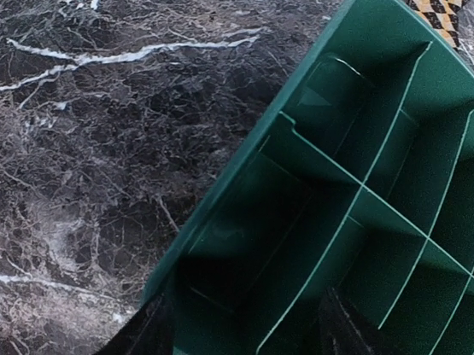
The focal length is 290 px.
As seen in the picture, which way should the gripper move horizontally to make room between itself and the green tray at (400,218)?
Answer: left
Does moving the gripper forward 2 cm result in the fingertips stopping short of the green tray at (400,218)?
Answer: yep
